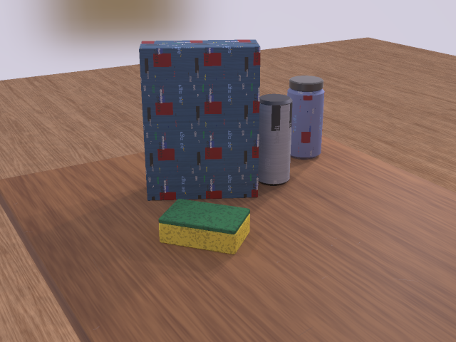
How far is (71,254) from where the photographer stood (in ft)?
2.463

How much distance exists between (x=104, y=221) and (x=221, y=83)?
0.247m

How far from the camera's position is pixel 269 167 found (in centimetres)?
93.2

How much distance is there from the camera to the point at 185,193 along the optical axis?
0.896m

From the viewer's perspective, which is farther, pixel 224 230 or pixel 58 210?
pixel 58 210

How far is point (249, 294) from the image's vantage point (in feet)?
2.196

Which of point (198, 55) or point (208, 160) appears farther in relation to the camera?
point (208, 160)

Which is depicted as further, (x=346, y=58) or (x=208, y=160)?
(x=346, y=58)

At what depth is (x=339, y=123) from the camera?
155.82 inches

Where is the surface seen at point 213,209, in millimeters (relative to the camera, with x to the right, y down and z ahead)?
(-19, 49, 791)

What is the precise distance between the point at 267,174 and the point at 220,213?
0.590ft

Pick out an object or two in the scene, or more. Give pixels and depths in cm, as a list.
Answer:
- box (201, 118): 85.5 cm
- sponge (204, 226): 74.7 cm

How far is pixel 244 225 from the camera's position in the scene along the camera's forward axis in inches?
30.37

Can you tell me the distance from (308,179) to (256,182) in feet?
0.371

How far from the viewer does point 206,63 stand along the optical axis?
827 millimetres

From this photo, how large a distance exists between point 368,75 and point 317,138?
4.381 metres

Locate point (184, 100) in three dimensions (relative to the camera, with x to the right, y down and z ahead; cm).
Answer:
(-5.9, -9.7, 84.4)

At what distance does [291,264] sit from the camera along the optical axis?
2.388ft
